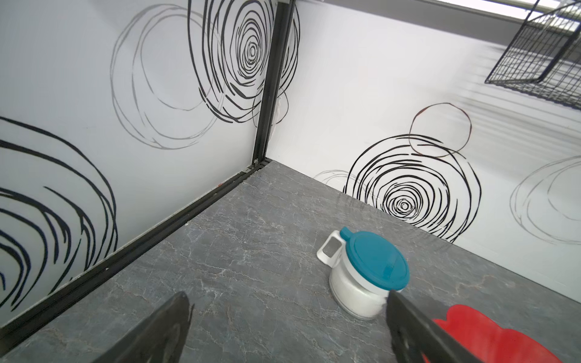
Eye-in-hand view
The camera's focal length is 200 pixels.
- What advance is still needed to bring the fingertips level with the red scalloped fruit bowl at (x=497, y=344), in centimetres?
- 8.4 cm
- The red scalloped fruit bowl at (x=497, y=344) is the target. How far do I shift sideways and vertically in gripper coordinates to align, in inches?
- right by 10.8 in, down by 8.1 in
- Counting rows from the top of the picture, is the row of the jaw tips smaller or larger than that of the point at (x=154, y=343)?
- smaller
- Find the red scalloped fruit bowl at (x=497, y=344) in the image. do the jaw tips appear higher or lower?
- higher
